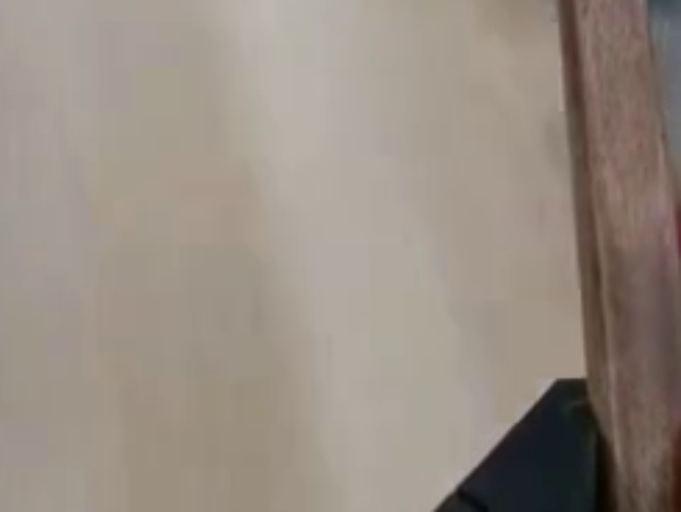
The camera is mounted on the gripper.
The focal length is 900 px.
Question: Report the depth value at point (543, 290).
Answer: I'd say 278 mm.

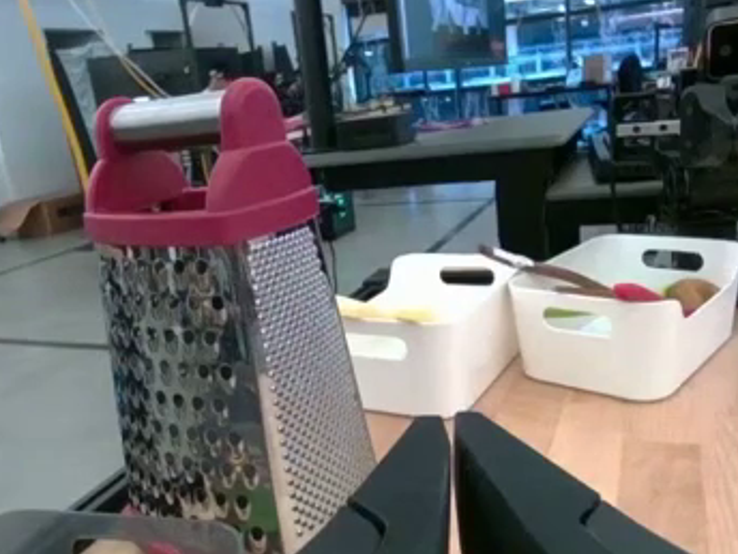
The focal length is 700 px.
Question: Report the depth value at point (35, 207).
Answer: I'd say 5883 mm.

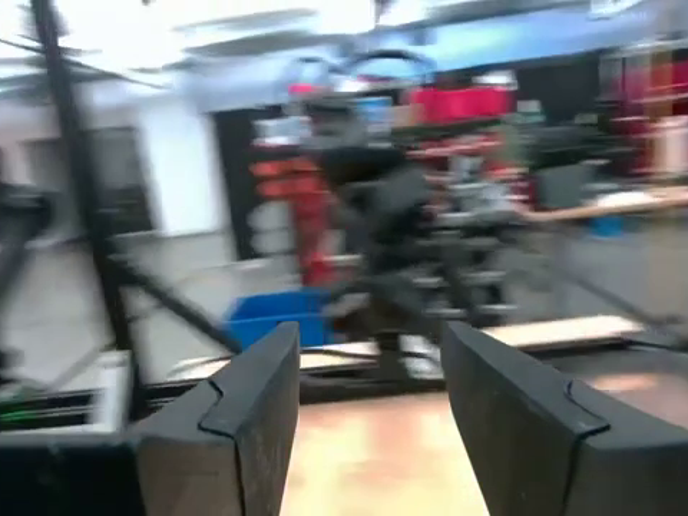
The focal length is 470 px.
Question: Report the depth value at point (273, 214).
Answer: I'd say 2657 mm.

